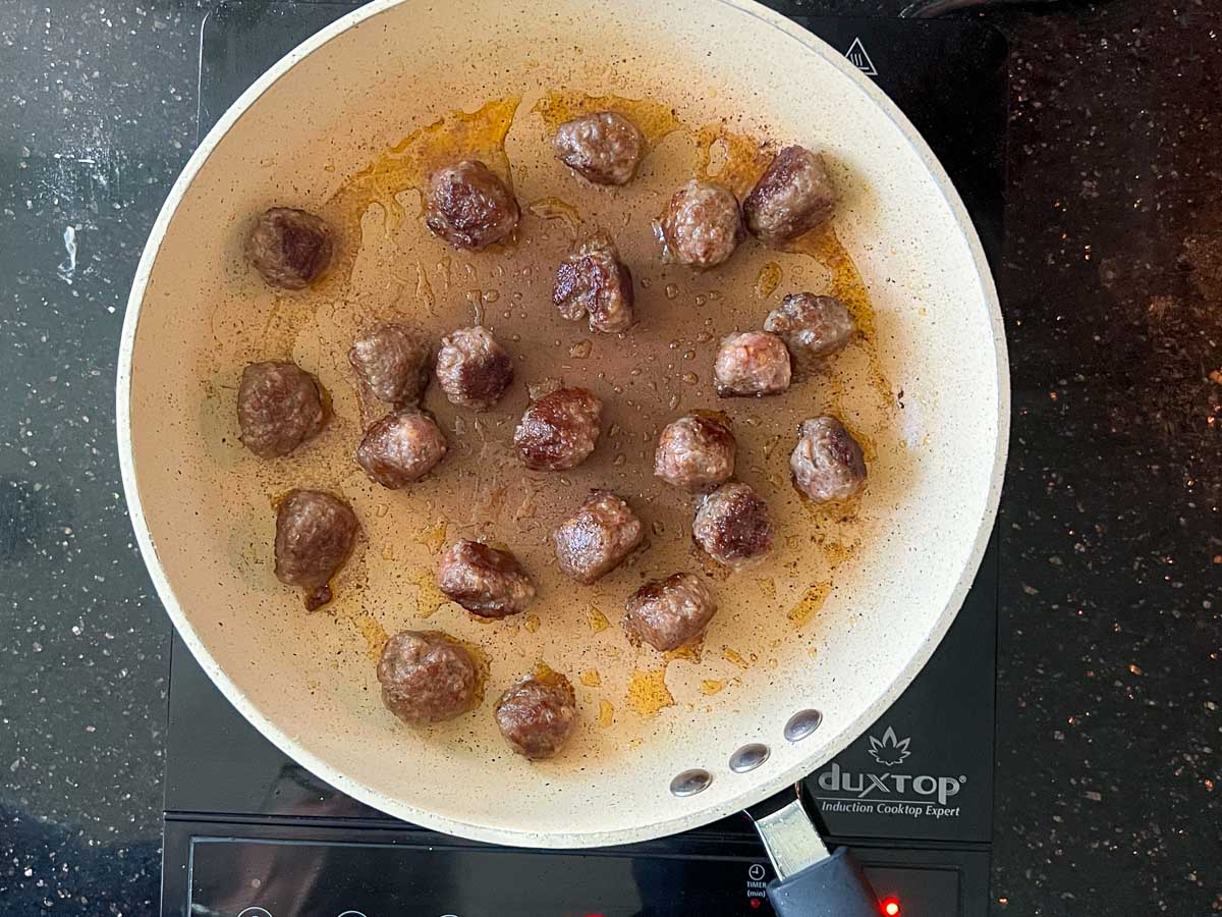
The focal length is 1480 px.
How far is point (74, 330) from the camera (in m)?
0.54
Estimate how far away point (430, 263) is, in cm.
51.5
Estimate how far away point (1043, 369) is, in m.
0.52
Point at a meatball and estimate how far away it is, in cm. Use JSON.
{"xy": [313, 542], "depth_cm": 50.0}
